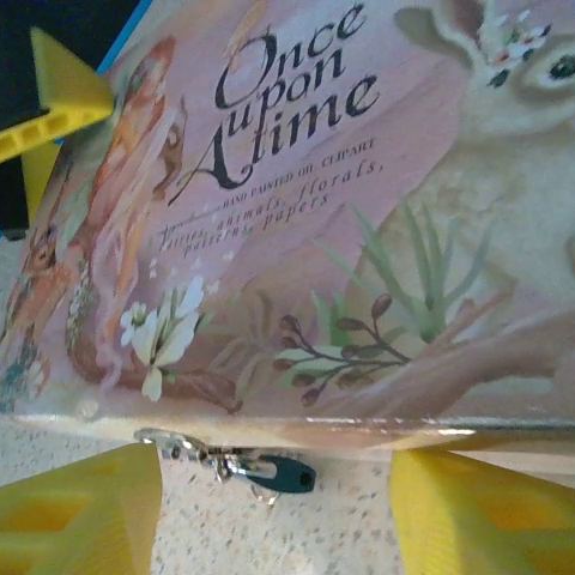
To be level with the box at (386, 240), the gripper must still advance 8 millimetres.
You point straight at the box at (386, 240) after moving 19 millimetres to the right and 45 millimetres up.
